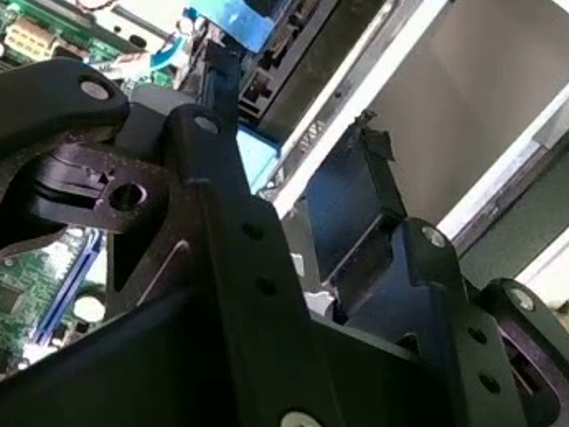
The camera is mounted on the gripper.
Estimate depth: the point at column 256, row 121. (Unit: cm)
18.5 centimeters
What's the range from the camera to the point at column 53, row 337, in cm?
42.4 centimeters
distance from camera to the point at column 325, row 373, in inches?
3.0 inches
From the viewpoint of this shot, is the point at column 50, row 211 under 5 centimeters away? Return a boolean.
false
